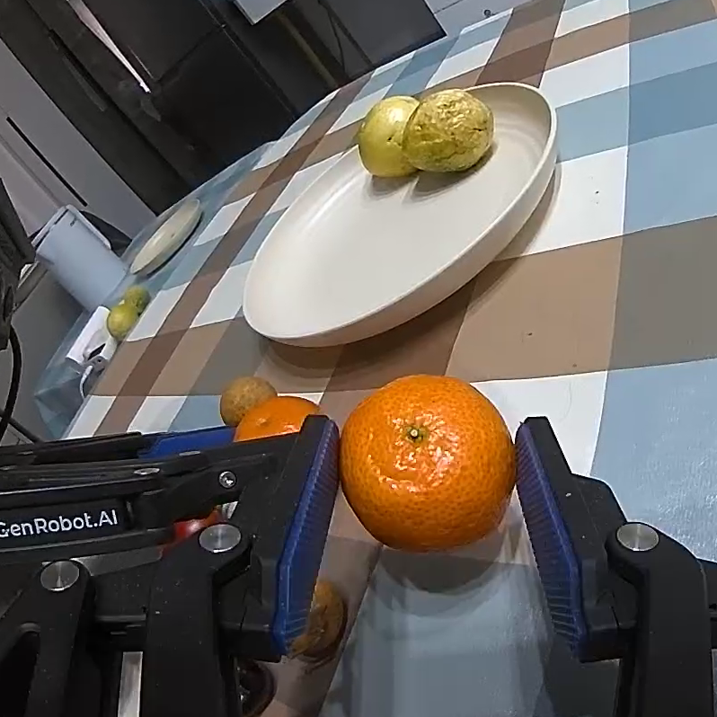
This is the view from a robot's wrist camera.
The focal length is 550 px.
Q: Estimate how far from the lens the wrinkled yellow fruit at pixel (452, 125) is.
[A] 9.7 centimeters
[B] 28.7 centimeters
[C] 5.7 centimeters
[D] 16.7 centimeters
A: B
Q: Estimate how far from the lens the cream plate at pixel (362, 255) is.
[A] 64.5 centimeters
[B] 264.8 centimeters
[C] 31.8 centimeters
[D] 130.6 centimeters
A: C
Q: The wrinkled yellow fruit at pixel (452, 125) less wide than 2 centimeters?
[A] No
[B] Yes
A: A
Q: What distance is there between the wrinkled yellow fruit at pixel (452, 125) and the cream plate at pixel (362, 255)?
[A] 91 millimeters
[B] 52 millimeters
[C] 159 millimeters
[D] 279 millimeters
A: A
